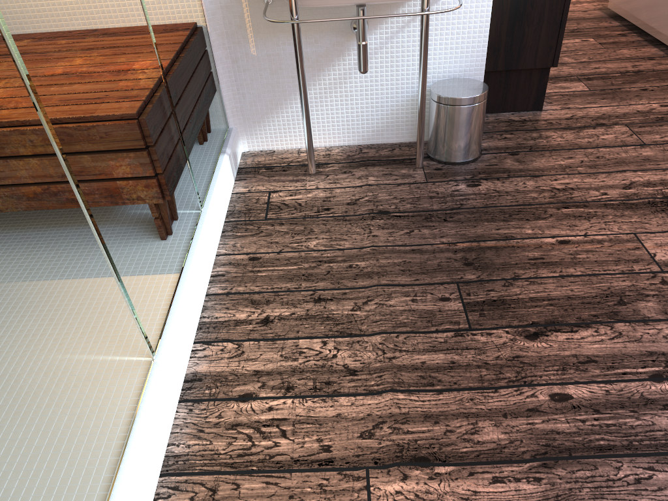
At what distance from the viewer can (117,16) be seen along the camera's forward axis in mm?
1280

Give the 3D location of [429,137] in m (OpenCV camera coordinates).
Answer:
(0.38, -0.54, 2.32)

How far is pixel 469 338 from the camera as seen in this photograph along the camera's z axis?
154 cm

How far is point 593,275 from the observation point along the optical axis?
5.59ft

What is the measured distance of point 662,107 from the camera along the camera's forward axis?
8.63 ft

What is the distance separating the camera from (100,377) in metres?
1.07

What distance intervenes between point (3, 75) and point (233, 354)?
2.94 feet

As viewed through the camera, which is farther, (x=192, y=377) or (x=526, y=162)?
(x=526, y=162)

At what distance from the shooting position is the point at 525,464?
1239mm

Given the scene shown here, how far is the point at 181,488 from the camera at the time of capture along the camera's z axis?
1249mm

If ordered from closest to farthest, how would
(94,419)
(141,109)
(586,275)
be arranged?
(94,419) < (141,109) < (586,275)

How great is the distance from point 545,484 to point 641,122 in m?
1.93

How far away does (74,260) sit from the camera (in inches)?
39.1

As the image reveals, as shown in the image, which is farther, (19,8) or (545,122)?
(545,122)

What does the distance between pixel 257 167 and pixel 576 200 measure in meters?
1.24

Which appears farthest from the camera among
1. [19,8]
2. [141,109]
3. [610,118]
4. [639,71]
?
[639,71]

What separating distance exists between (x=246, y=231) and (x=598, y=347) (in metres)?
1.16

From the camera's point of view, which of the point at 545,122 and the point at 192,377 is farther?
the point at 545,122

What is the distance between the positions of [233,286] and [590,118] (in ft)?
5.97

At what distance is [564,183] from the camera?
214 centimetres

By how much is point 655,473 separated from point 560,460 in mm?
188

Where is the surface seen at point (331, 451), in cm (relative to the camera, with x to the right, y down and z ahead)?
(-1, 40, 130)

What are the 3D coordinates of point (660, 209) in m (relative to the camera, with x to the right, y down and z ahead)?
(1.11, -0.22, 1.96)
